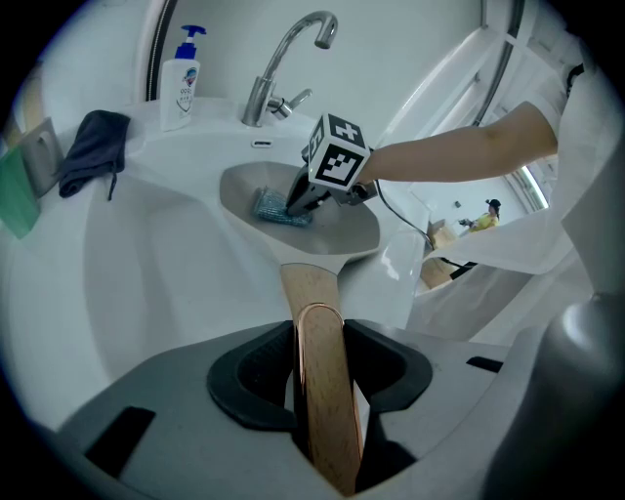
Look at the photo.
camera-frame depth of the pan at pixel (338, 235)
0.341 m
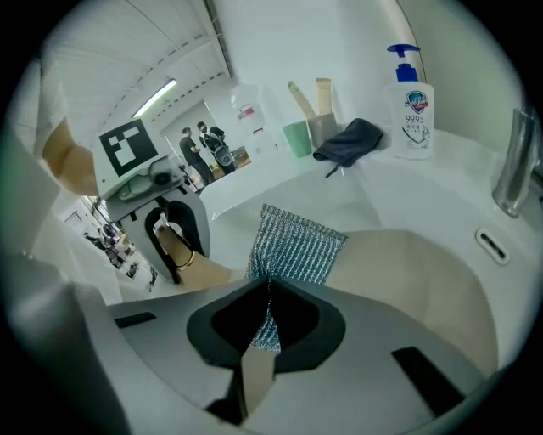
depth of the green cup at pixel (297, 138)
0.316 m
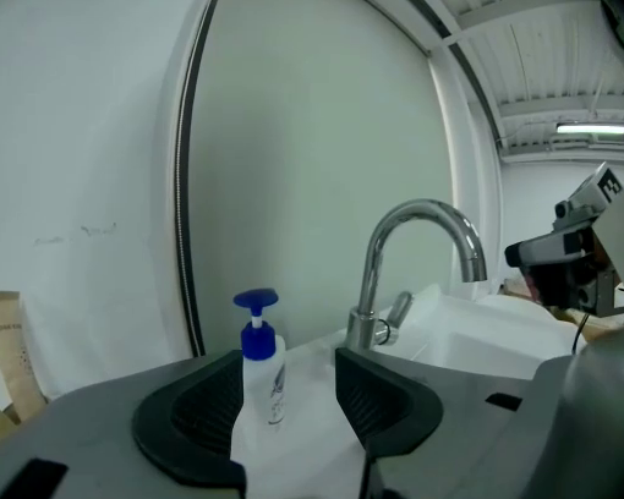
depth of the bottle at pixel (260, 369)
0.131 m
